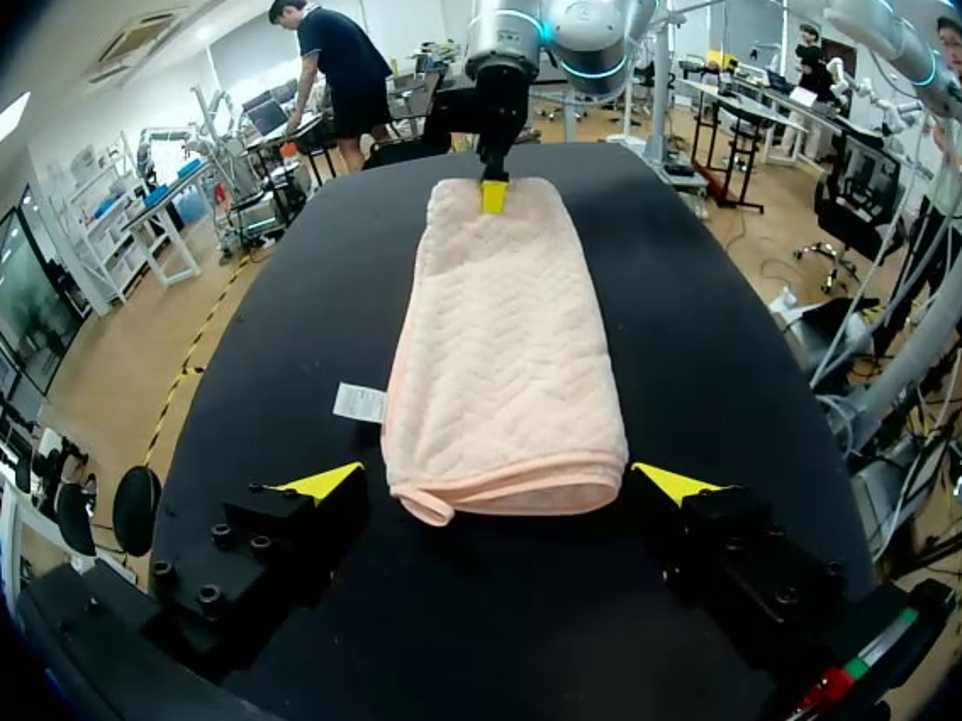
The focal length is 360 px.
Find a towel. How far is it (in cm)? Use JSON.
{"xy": [503, 418], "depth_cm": 22.3}
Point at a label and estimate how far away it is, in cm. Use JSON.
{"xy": [363, 404], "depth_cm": 27.5}
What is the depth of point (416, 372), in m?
0.26
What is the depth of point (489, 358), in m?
0.26
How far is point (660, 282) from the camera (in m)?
0.36
